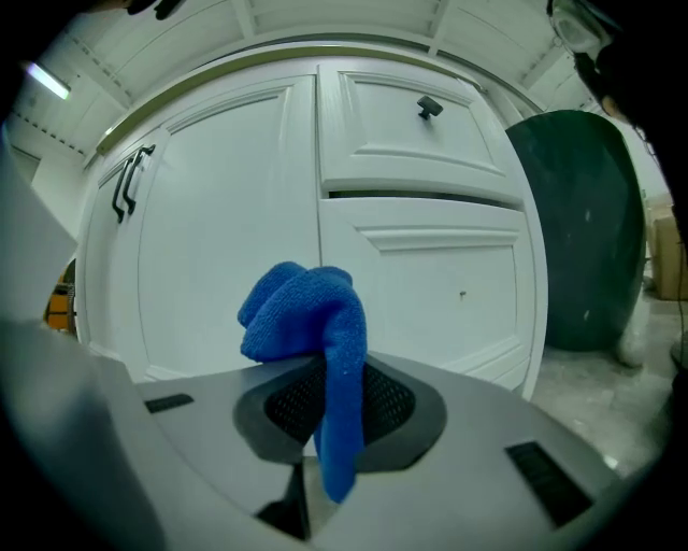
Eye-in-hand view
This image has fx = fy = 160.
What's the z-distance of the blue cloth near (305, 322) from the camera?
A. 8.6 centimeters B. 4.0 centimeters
A
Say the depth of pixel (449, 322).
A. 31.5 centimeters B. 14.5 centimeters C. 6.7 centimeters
B
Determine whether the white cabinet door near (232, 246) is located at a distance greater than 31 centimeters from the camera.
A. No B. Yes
A
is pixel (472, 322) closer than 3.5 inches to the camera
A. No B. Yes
A
